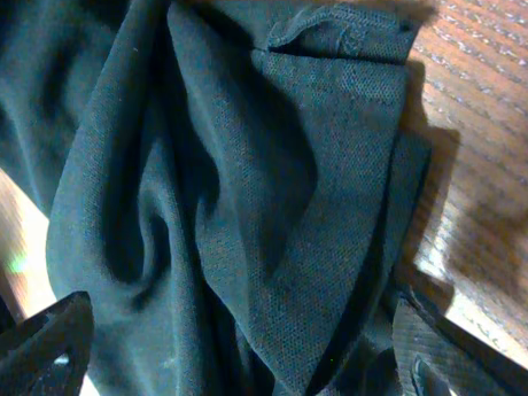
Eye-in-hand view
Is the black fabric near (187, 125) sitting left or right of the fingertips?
Going by the photo, left.
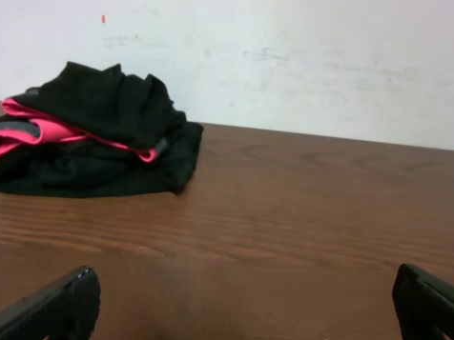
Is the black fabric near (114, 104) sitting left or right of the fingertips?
Going by the photo, left.
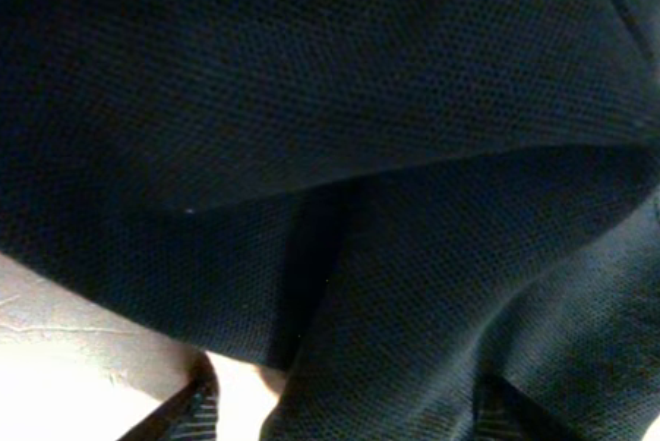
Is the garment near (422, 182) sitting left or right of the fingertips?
Going by the photo, right.
